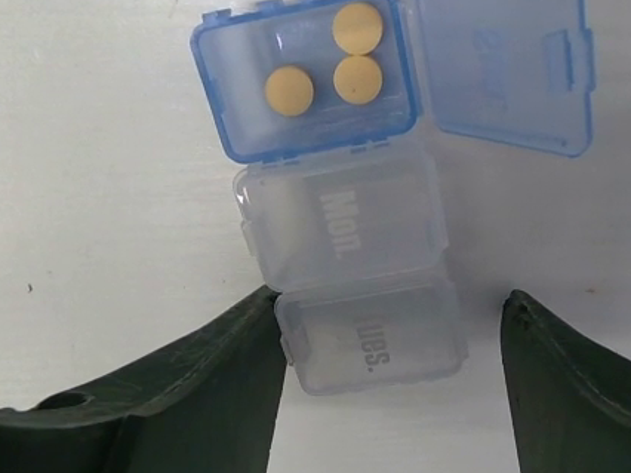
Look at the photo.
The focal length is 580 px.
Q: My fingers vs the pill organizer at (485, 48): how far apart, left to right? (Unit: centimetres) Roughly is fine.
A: Right by 2 cm
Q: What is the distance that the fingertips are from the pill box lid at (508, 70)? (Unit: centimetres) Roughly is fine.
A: Roughly 6 cm
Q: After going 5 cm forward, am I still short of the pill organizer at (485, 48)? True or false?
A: False
